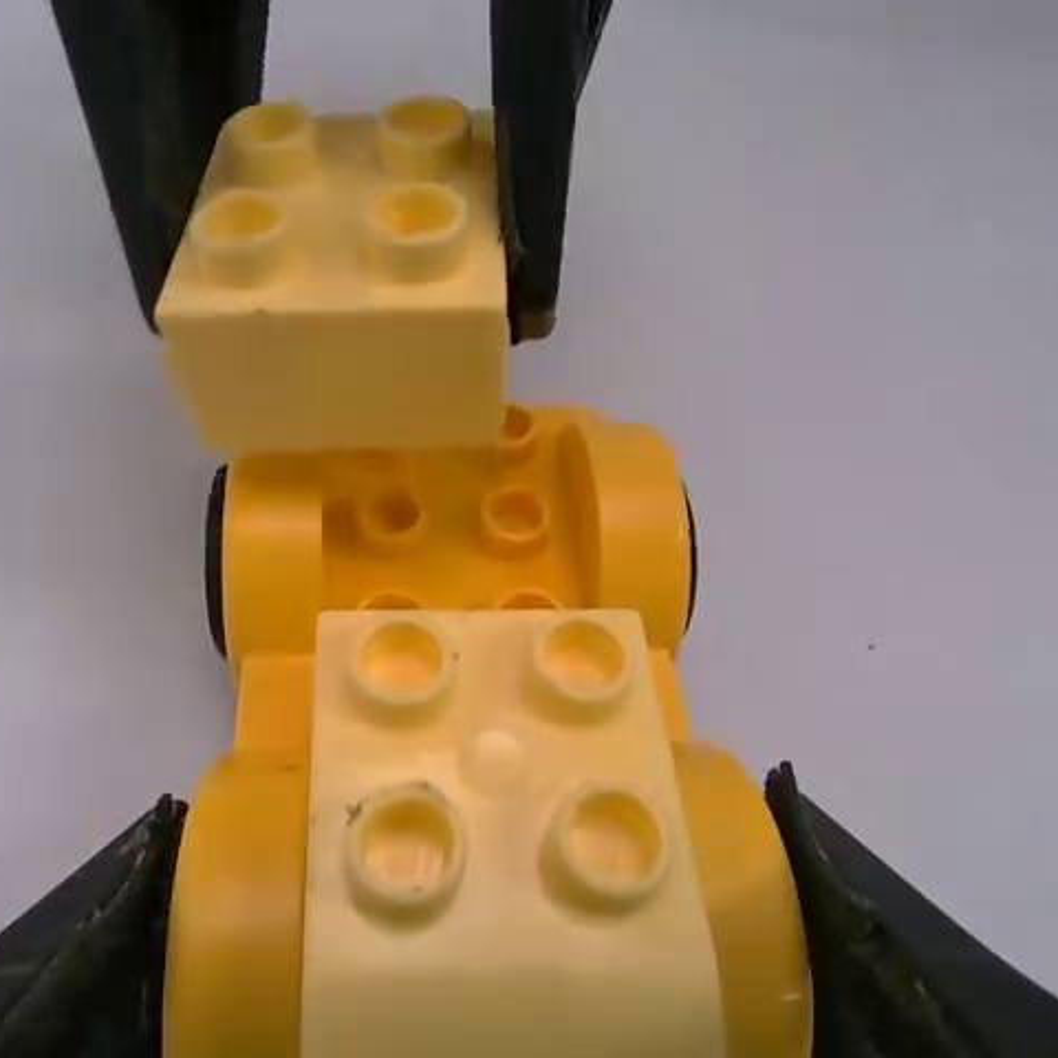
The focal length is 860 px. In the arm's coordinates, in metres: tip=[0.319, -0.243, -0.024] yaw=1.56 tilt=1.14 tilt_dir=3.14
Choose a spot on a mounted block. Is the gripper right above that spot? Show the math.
Mounted block: at (494, 763)
Going straight down, the gripper lands at: (450, 849)
Error right in the image ~ 0.004 m
Error up in the image ~ -0.003 m
Image right, in the arm's axes = (cos(yaw), sin(yaw)) = (cos(1.56), sin(1.56)) = (0.011, 1.000)
Image up, in the arm's axes = (-sin(yaw), cos(yaw)) = (-1.000, 0.011)
Move = error right * image right + error up * image up = 0.004 * (0.011, 1.000) + (-0.003) * (-1.000, 0.011) = (0.003, 0.004) m
Target = tip + move = (0.319, -0.243) + (0.003, 0.004) = (0.322, -0.239) m
Distance to move = sqrt(0.003**2 + 0.004**2) = 0.005 m
Lined up (within 0.02 m)? 0.005 < 0.02, so yes
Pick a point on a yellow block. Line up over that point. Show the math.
Yellow block: at (342, 386)
Going straight down, the gripper lands at: (450, 849)
Error right in the image ~ -0.010 m
Error up in the image ~ 0.032 m
Image right, in the arm's axes = (cos(yaw), sin(yaw)) = (cos(1.56), sin(1.56)) = (0.011, 1.000)
Image up, in the arm's axes = (-sin(yaw), cos(yaw)) = (-1.000, 0.011)
Move = error right * image right + error up * image up = -0.010 * (0.011, 1.000) + 0.032 * (-1.000, 0.011) = (-0.032, -0.010) m
Target = tip + move = (0.319, -0.243) + (-0.032, -0.010) = (0.287, -0.253) m
Distance to move = sqrt((-0.032)**2 + (-0.010)**2) = 0.034 m
Lined up to begin with (within 0.02 m)? 0.034 >= 0.02, so no
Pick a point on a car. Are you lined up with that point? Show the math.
Car: at (272, 563)
Going straight down, the gripper lands at: (450, 849)
Error right in the image ~ -0.019 m
Error up in the image ~ 0.025 m
Image right, in the arm's axes = (cos(yaw), sin(yaw)) = (cos(1.56), sin(1.56)) = (0.011, 1.000)
Image up, in the arm's axes = (-sin(yaw), cos(yaw)) = (-1.000, 0.011)
Move = error right * image right + error up * image up = -0.019 * (0.011, 1.000) + 0.025 * (-1.000, 0.011) = (-0.025, -0.019) m
Target = tip + move = (0.319, -0.243) + (-0.025, -0.019) = (0.294, -0.262) m
Distance to move = sqrt((-0.025)**2 + (-0.019)**2) = 0.031 m
Lined up (within 0.02 m)? 0.031 >= 0.02, so no
